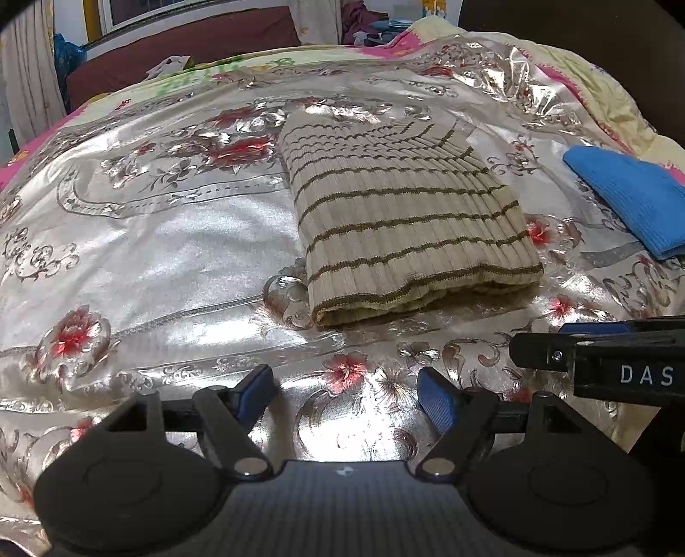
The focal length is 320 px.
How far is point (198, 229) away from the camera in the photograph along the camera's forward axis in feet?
0.87

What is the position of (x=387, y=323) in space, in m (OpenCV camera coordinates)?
(0.027, 0.016, 0.199)

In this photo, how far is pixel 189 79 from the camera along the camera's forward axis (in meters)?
0.80

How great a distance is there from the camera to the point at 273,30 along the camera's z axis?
4.698 ft

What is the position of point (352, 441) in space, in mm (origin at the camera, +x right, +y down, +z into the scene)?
(4, 70, 146)

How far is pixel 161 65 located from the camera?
1.22 meters

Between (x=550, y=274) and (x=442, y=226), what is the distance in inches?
4.42

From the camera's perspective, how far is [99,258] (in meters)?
0.24

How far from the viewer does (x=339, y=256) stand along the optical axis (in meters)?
0.20

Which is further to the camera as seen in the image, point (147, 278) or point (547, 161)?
point (547, 161)

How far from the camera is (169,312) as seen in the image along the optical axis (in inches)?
8.07

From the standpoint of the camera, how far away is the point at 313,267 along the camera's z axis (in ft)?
0.67

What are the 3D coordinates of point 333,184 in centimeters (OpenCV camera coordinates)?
(-0.8, -8.1, 22.0)

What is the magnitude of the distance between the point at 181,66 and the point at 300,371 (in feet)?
5.86

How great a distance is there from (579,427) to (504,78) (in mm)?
851

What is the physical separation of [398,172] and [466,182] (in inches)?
2.34

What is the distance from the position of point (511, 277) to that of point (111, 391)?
0.28 m

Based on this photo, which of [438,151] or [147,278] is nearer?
[147,278]

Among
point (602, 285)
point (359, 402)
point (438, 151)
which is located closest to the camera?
point (359, 402)

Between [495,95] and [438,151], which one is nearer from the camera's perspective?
[438,151]

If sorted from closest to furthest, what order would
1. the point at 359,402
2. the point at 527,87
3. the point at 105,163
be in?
the point at 359,402 → the point at 105,163 → the point at 527,87

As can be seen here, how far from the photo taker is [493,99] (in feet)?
1.86

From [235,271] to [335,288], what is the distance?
3.46 inches
